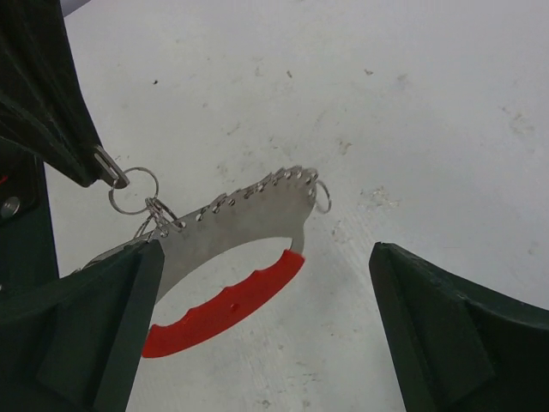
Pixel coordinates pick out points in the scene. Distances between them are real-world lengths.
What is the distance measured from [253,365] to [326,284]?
9.5 centimetres

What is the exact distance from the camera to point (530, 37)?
36.9 cm

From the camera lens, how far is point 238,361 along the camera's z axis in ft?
1.08

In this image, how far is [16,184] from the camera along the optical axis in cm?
49.6

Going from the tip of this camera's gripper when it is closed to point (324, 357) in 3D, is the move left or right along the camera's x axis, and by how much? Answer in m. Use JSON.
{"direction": "right", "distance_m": 0.046}

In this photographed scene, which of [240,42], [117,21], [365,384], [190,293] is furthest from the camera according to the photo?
[117,21]

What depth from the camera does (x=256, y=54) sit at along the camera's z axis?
47.1 cm

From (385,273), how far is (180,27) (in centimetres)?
52.3

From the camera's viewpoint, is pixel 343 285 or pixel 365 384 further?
pixel 343 285

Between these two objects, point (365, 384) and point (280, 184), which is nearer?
point (280, 184)

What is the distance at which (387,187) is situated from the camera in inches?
13.86

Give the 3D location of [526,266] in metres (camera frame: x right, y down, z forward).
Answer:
(0.199, 0.048, 0.293)

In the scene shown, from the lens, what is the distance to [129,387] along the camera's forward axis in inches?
4.73

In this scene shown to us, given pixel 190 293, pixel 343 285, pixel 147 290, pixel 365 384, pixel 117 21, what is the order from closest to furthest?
1. pixel 147 290
2. pixel 365 384
3. pixel 343 285
4. pixel 190 293
5. pixel 117 21

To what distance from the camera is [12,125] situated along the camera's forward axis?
6.02 inches

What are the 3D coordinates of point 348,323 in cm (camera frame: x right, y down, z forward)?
(6.3, 9.9, 31.5)

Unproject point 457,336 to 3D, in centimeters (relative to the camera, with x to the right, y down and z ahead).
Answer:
(4.2, 3.0, 8.5)

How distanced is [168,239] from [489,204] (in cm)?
27.3

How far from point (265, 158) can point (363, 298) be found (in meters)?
0.18

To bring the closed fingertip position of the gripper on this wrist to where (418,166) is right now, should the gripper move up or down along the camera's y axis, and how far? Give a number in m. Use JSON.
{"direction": "up", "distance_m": 0.056}

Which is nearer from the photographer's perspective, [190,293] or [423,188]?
[423,188]

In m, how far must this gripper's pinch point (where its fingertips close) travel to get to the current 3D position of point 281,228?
0.09

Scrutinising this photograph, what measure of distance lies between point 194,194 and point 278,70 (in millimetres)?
181

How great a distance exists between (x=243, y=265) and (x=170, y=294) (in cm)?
8.1

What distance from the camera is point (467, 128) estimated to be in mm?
352

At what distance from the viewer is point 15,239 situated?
465 mm

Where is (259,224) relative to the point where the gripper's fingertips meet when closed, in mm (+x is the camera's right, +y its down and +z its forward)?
(-5, -7, 75)
